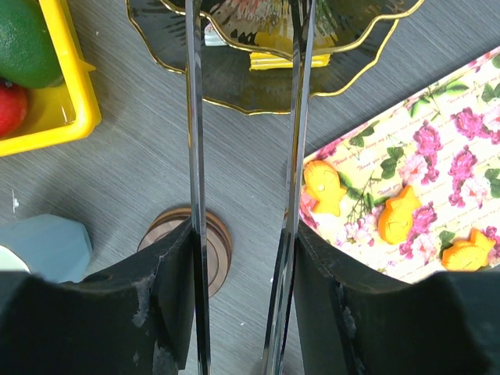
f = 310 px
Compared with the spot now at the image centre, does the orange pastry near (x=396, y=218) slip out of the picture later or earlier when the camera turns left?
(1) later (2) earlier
(2)
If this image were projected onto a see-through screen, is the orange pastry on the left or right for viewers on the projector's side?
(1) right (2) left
(1)
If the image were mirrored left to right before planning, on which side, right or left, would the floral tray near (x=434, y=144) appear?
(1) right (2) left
(2)
